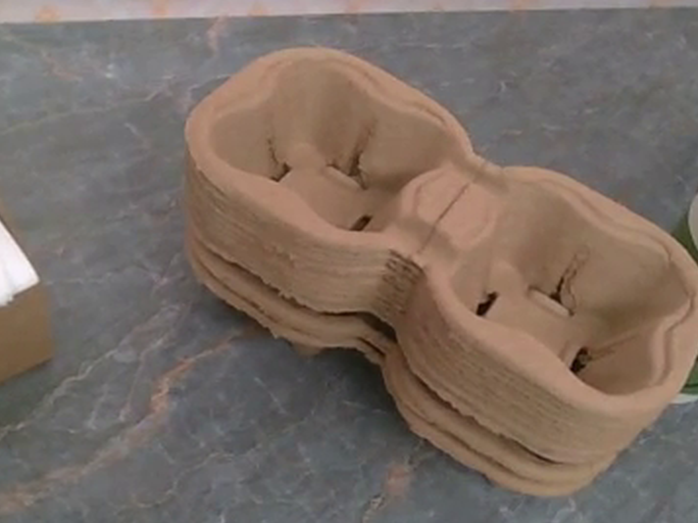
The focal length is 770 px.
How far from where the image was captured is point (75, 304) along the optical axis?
1.185 ft

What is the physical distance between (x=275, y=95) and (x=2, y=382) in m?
0.172

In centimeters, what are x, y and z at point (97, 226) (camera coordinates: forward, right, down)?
(39.4, -13.0, -1.8)

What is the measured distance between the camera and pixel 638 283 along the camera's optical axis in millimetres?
323

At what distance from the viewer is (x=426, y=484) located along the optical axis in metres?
0.347

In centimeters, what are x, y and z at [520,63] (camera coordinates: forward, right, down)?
(58.4, 12.6, -14.5)

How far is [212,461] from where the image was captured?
328mm

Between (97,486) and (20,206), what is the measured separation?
0.159 metres

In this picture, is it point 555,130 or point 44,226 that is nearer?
point 44,226

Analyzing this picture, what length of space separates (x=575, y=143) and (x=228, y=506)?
352mm

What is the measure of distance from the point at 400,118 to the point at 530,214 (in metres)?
0.070

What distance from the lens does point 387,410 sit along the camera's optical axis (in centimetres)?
36.7

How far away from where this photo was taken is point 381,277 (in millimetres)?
297

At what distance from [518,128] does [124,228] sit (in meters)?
0.278

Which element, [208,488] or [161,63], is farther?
[161,63]

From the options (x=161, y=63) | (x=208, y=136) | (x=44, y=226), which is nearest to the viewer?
(x=208, y=136)

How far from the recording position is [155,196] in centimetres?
41.6

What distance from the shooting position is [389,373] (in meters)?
0.323

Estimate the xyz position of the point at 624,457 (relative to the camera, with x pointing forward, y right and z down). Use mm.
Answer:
(383, 137, 98)

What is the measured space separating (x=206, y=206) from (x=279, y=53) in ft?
0.274

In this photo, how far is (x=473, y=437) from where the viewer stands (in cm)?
30.0

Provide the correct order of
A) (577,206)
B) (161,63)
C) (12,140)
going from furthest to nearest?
(161,63), (12,140), (577,206)
